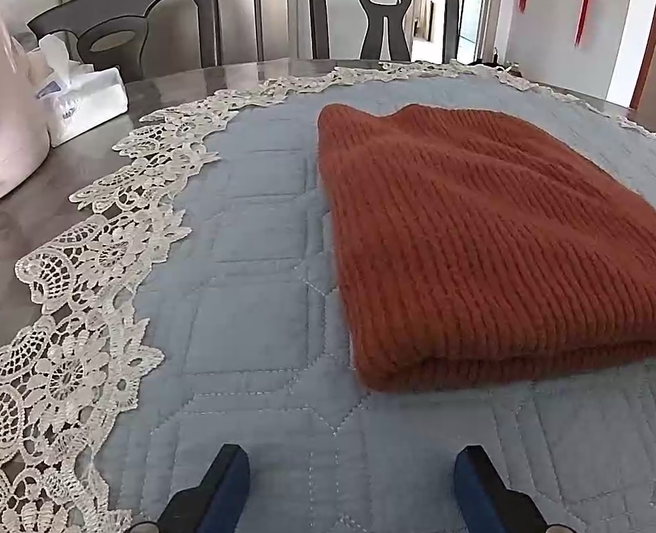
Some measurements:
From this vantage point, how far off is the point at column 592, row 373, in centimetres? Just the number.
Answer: 14
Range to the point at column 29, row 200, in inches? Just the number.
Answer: 11
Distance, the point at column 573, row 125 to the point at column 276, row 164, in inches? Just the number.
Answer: 13
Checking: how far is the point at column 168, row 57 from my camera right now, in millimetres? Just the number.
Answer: 694
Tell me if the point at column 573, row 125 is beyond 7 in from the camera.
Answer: Yes
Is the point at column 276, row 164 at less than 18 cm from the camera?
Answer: No
